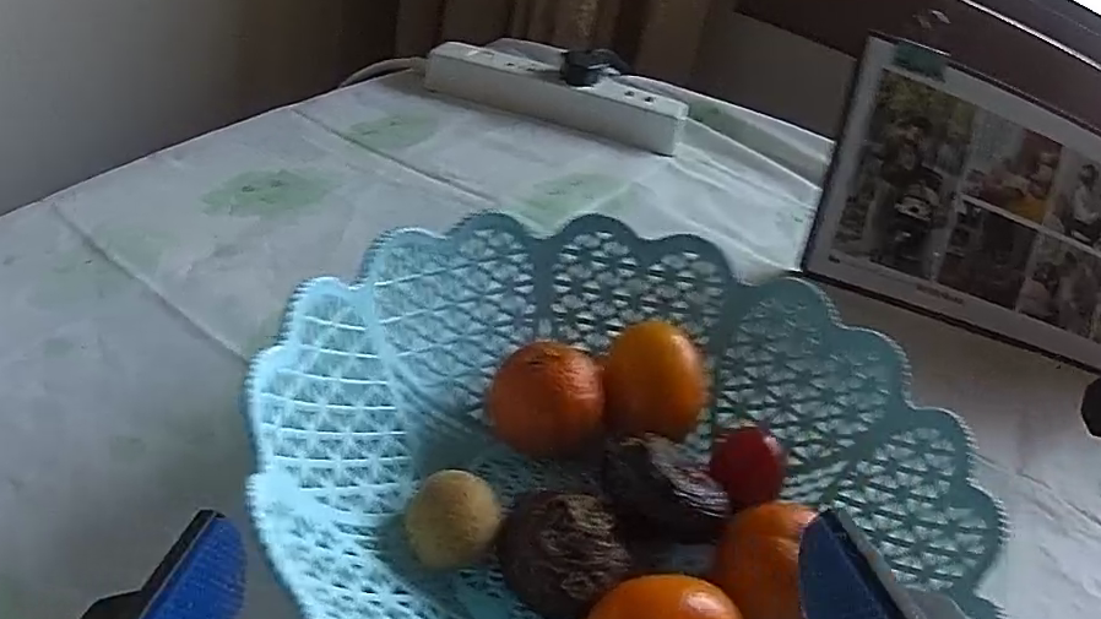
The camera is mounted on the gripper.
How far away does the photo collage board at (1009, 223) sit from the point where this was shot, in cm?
roughly 37.5 cm

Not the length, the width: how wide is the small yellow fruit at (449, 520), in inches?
roughly 1.0 in

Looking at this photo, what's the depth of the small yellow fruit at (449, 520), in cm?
roughly 19.6 cm

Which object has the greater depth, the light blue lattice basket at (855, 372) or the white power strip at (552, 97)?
the white power strip

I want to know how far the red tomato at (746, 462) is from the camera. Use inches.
roughly 9.1 in

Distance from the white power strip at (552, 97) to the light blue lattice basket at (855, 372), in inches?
roughly 12.8 in

